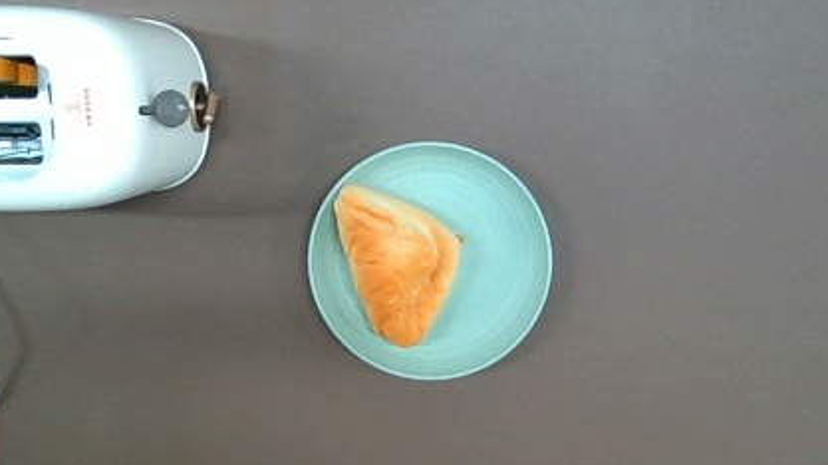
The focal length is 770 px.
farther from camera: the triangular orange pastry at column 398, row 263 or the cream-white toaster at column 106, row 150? The triangular orange pastry is more distant.
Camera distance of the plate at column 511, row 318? 64 cm or so.
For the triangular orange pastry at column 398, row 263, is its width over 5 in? Nope
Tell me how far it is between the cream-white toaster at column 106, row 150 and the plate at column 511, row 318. ~34 cm
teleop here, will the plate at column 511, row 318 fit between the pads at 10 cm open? Nope
